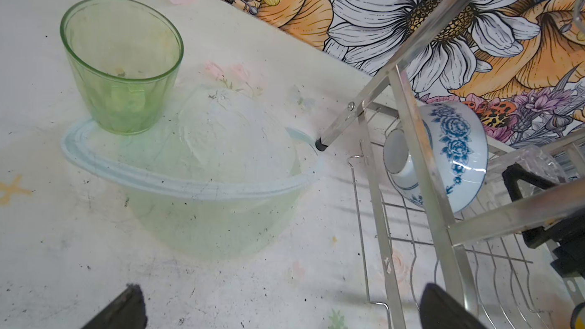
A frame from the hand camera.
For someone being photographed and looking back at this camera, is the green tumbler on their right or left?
Right
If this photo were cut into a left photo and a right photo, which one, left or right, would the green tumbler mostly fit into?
Left
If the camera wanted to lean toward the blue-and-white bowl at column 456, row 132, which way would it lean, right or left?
Right
